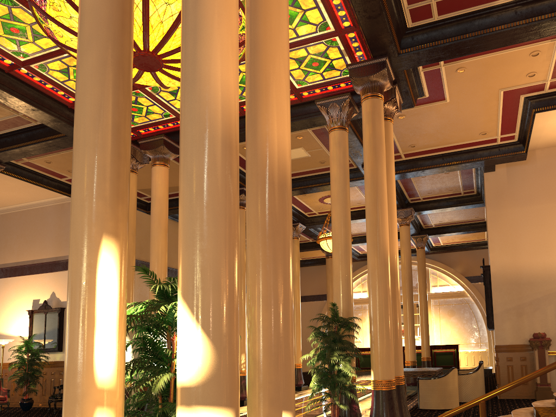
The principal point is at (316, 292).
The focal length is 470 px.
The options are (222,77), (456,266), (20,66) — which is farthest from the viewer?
(456,266)

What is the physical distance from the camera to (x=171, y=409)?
11.0 ft

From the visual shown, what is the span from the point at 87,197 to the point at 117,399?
4.16 ft

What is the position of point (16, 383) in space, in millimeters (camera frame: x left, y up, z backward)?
(8048, -2448, -12776)

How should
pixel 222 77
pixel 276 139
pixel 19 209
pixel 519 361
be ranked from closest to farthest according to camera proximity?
pixel 222 77 → pixel 276 139 → pixel 519 361 → pixel 19 209

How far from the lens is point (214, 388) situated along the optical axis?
2531 mm

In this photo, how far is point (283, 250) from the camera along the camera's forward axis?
3.45 m

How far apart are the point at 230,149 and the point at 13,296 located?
49.1 feet

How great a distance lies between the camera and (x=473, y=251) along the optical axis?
2321cm

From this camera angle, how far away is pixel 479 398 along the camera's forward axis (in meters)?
4.81

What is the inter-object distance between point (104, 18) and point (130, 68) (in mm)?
320

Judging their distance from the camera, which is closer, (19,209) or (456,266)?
(19,209)

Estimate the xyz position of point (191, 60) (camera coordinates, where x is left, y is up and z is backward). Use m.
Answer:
(0.74, 1.35, -2.76)

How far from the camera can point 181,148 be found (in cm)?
275

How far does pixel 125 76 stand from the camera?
10.3ft

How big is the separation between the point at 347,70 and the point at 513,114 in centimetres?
412

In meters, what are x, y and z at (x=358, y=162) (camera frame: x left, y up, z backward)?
(-1.02, 3.18, -11.54)

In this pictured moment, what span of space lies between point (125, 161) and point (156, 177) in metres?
7.20

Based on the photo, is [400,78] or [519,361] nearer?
[400,78]

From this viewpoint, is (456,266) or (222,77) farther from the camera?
(456,266)

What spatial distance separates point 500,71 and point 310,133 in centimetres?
403

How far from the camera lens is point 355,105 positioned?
8696 mm

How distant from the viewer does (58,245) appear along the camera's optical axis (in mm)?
14334
